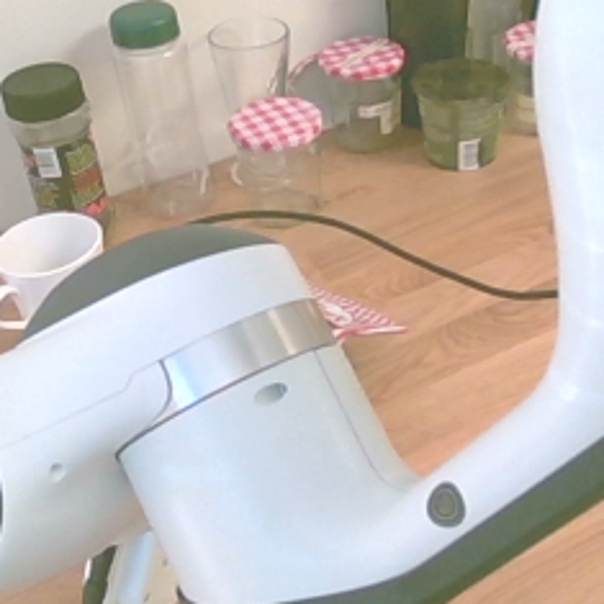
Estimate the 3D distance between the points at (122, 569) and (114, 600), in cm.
1.7
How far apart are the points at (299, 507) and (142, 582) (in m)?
0.20
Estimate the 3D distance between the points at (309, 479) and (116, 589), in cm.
21.2
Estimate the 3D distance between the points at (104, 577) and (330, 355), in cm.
20.5
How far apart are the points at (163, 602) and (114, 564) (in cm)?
5.5
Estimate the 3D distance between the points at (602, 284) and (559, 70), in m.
0.06
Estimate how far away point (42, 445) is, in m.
0.34
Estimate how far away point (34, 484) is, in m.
0.33
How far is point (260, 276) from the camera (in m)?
0.37
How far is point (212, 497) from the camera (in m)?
0.35
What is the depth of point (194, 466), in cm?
35.0
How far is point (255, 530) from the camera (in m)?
0.34
